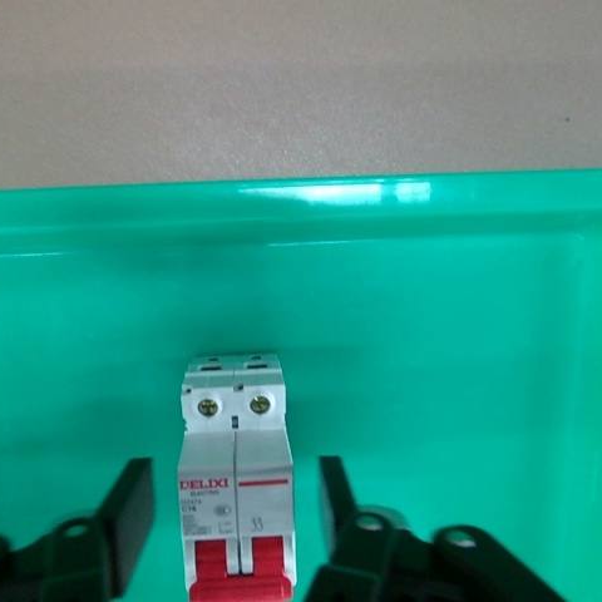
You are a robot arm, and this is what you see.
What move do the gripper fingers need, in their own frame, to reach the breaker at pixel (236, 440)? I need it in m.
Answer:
Right 0.001 m, then up 0.014 m, then back 0.001 m.
